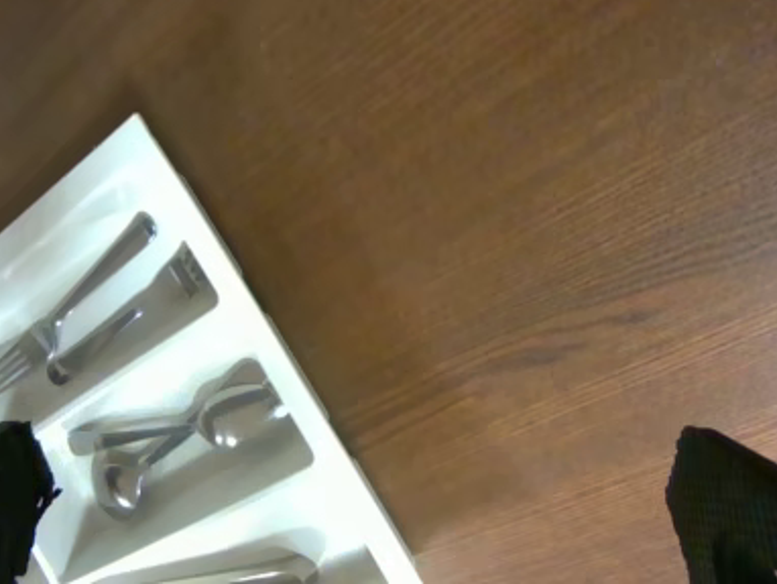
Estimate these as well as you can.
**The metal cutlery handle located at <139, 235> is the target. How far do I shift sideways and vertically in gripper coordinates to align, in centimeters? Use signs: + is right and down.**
-14.1, 11.9

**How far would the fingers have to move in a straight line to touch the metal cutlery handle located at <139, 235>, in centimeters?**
36.2

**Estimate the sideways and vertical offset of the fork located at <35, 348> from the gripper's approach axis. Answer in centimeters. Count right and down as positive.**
-22.8, 21.0

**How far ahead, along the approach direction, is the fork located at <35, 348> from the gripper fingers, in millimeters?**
314

